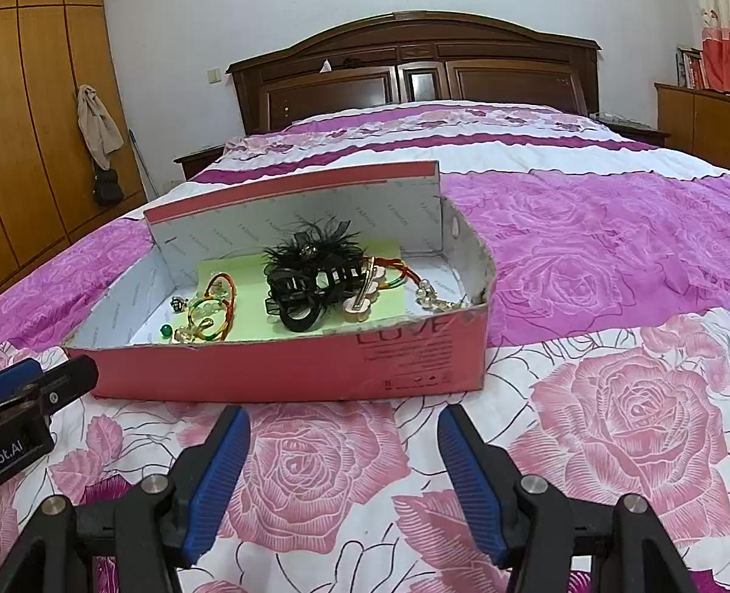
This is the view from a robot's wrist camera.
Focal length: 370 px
the depth at the surface at (285, 125)?
5.9 ft
what is distance of the surface at (131, 58) to the camera
5.6 ft
Of the two, the surface at (347, 37) and the surface at (171, 169), which is closest to the camera?
the surface at (347, 37)
How much is the distance from the surface at (131, 58) to the surface at (171, 169)?
2.8 ft
The surface at (97, 218) is it farther from camera than the surface at (268, 187)?
yes
